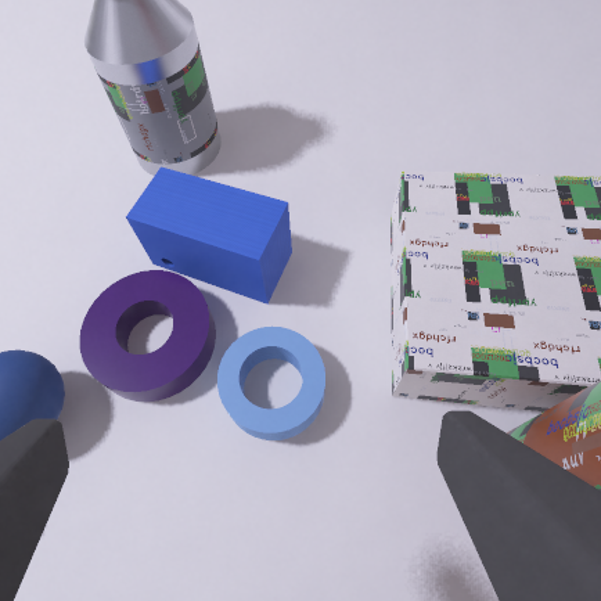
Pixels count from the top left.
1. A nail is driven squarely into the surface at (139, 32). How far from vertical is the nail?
54 degrees
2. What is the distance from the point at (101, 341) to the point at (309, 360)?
11 cm
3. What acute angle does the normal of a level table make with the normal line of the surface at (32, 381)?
51 degrees
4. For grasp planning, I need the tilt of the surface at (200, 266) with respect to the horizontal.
90 degrees
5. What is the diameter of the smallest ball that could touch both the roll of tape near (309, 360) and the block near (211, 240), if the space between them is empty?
2 cm
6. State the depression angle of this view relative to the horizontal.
63 degrees
